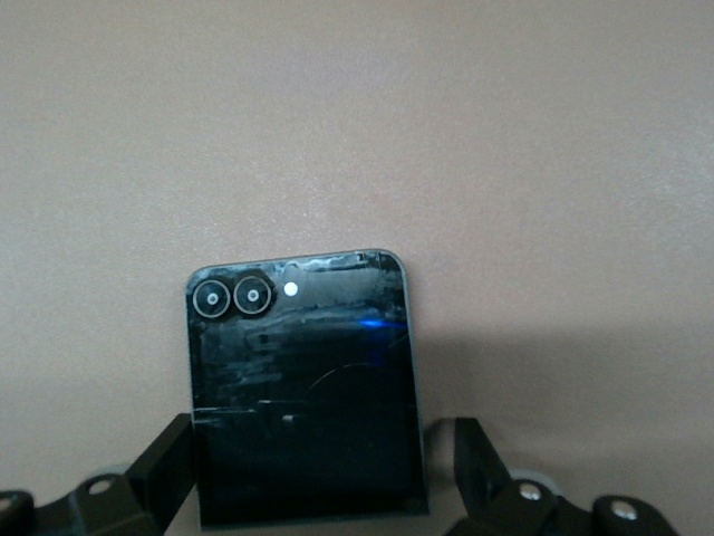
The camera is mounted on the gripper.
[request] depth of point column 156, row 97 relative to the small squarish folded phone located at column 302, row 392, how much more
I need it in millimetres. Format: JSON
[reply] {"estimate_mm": 27}
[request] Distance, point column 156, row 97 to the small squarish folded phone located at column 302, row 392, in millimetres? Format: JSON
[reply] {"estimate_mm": 120}
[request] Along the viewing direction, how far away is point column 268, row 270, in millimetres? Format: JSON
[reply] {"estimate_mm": 136}
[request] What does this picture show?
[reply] It shows a black folded flip-style phone on a plain beige surface between the two black fingers of a gripper.
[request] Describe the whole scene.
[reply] A dark, glossy, squarish phone that looks like a folded flip phone lies on a plain beige surface, with two round camera lenses and a small white flash near its top edge. Its shiny face has smudges, scratch-like marks and a small blue reflection. Black gripper fingers reach in from the lower left and lower right on either side of it, and a soft shadow falls to the right.
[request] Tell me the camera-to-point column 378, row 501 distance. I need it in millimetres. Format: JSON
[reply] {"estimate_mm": 130}
